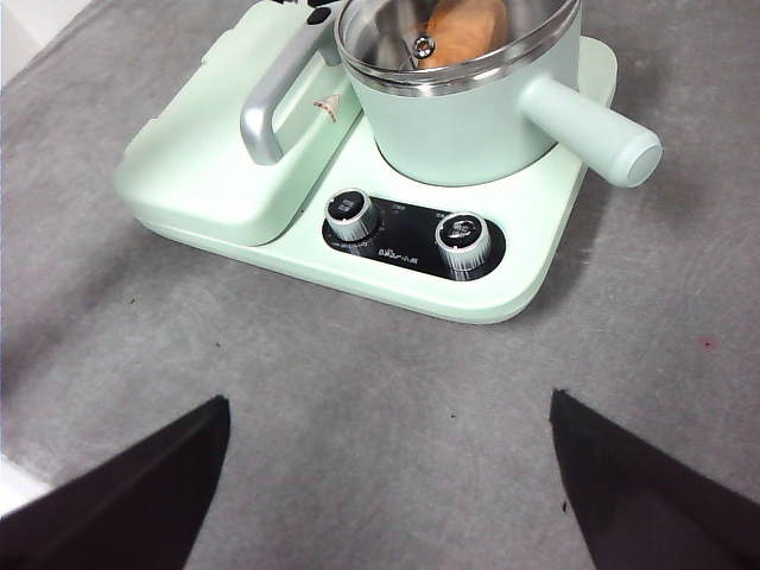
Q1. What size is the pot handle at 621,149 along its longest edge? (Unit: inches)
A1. 3

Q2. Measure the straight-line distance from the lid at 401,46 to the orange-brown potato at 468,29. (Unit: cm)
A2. 4

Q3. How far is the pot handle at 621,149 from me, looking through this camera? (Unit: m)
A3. 0.28

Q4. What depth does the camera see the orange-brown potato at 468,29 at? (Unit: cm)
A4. 34

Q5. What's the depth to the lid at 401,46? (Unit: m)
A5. 0.35

